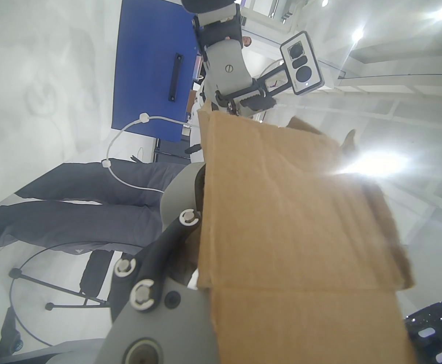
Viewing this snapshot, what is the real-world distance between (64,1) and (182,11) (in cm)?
38.2

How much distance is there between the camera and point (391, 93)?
4.278m

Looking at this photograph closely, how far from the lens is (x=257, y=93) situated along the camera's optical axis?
18.8cm

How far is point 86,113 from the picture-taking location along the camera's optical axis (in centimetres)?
33.2

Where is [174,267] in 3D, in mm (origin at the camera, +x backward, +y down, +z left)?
(-72, 36, 19)

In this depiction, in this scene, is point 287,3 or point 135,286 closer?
point 135,286

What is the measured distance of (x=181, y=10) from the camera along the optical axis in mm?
470

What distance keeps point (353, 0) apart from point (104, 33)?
6330 millimetres

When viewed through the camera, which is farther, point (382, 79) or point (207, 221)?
point (382, 79)

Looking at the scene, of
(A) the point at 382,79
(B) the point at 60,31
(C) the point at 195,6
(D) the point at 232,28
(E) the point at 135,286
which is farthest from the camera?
(A) the point at 382,79

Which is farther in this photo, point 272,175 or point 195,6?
point 195,6

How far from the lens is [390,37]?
3.562 m

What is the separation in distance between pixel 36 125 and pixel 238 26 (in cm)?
28.9

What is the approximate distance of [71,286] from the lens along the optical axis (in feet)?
4.423

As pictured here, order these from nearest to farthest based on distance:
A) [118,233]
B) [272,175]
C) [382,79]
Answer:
[272,175] < [118,233] < [382,79]

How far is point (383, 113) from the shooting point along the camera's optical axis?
4.456m

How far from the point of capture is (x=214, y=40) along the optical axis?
178mm

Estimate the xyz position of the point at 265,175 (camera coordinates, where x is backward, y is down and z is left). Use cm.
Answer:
(-7.9, -0.3, -2.0)

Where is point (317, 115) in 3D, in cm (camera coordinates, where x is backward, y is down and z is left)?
(-622.4, -237.6, -343.2)

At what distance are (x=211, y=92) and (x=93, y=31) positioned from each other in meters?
0.285

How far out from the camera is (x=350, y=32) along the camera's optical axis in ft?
14.107

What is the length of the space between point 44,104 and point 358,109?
6818mm

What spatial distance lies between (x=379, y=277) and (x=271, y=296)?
0.045 metres
